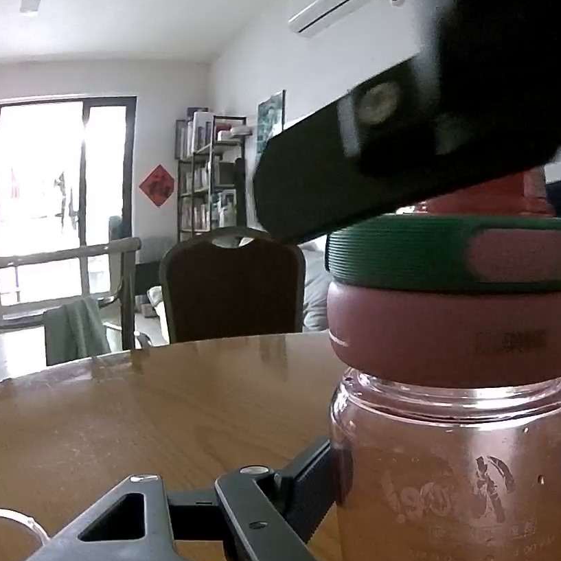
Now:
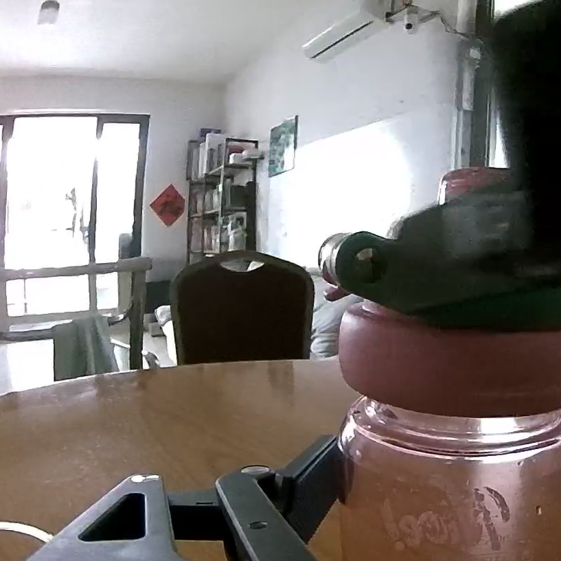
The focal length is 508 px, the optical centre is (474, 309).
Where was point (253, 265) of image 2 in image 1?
[243, 241]
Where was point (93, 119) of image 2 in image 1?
[78, 103]
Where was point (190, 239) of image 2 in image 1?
[180, 218]
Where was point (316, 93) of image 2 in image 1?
[303, 67]
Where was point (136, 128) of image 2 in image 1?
[122, 110]
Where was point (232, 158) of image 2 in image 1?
[220, 136]
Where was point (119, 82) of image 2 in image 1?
[103, 66]
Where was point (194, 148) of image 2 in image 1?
[182, 127]
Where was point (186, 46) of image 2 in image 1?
[170, 26]
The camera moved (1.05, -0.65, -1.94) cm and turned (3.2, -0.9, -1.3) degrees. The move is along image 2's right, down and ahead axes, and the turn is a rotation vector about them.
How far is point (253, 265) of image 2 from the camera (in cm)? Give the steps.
Match in image 1: (243, 241)
Lens distortion: too large to triangulate
Estimated depth ≈ 138.0 cm
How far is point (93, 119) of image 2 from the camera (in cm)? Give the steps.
Match in image 1: (78, 103)
Lens distortion: too large to triangulate
Estimated depth ≈ 383.8 cm
